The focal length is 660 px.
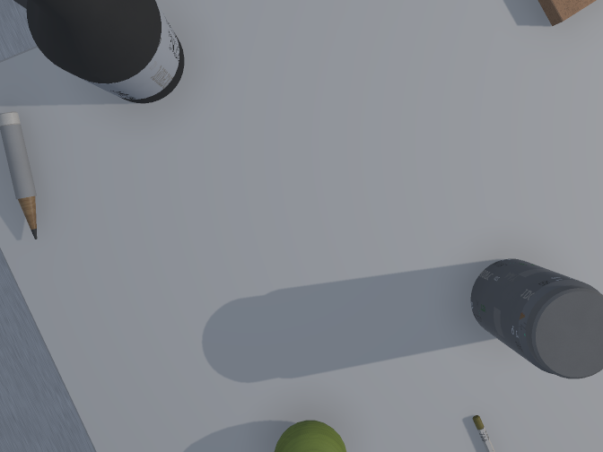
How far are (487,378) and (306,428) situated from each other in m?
0.184

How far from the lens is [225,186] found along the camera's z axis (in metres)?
0.598

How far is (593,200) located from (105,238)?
45.7 centimetres

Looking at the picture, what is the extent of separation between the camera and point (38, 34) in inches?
14.99

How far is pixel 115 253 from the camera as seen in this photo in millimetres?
597

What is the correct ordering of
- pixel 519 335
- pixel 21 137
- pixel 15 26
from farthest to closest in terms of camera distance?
pixel 15 26 > pixel 21 137 > pixel 519 335

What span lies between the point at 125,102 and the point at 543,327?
0.396 metres

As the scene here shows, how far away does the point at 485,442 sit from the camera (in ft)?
2.080

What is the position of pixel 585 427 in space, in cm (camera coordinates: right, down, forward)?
(27.8, 19.7, 64.8)

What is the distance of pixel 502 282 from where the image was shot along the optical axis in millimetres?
567

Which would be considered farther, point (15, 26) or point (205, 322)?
point (15, 26)

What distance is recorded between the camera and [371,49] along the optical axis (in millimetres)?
596

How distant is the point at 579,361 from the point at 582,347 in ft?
0.037

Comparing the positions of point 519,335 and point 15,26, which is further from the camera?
point 15,26

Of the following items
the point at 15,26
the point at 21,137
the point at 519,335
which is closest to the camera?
the point at 519,335

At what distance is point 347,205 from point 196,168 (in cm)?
14.3

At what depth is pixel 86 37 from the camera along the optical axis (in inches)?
14.28

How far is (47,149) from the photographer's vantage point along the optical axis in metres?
0.583

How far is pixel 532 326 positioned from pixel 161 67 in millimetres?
335

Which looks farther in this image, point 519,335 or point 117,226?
point 117,226

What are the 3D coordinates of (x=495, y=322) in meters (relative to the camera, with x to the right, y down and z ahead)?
(0.164, 0.082, 0.558)

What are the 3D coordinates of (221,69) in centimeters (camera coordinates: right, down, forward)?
(-7.2, -14.0, 58.8)

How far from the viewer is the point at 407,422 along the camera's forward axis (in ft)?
2.078
